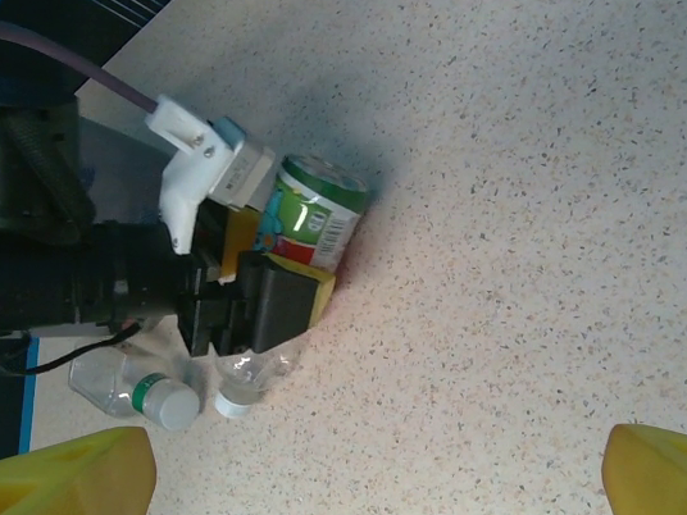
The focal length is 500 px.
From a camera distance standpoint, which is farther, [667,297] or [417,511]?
[417,511]

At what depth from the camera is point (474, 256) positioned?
306 millimetres

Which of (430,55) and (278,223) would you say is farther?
(430,55)

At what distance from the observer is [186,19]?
611 mm

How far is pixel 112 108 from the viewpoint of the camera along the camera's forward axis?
0.711m

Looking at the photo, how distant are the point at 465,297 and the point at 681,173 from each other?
0.132m

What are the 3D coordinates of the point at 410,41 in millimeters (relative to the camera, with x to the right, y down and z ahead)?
(50, -160, 370)

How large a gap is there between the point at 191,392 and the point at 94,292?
20.1cm

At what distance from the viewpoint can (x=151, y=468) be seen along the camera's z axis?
9.5 cm

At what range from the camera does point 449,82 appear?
0.341 metres

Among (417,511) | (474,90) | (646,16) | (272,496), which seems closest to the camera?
(646,16)

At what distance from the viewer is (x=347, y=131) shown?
39.8 cm

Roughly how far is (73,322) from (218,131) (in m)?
0.128

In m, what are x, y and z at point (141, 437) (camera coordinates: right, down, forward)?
(-0.036, 0.032, 0.091)

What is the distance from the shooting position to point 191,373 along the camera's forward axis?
48.4 cm

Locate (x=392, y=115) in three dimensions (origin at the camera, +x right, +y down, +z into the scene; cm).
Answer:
(3.7, -10.4, 37.0)

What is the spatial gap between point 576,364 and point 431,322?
9.2 cm

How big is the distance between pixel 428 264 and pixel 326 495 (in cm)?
17.9

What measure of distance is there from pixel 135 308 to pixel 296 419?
0.521ft

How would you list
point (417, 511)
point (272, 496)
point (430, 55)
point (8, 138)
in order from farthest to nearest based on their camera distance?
1. point (272, 496)
2. point (430, 55)
3. point (417, 511)
4. point (8, 138)

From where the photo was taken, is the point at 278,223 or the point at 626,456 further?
the point at 278,223

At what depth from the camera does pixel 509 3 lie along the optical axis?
0.320 meters

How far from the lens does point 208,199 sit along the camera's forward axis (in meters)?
0.313
